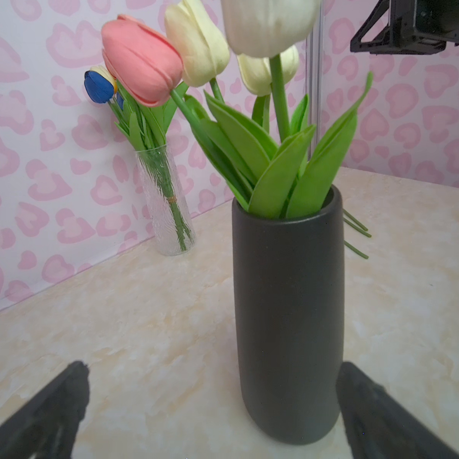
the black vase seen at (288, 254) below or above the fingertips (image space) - Above.
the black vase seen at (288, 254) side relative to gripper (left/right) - Right.
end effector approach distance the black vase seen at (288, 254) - 0.06 m.
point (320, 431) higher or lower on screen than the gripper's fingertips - Lower.
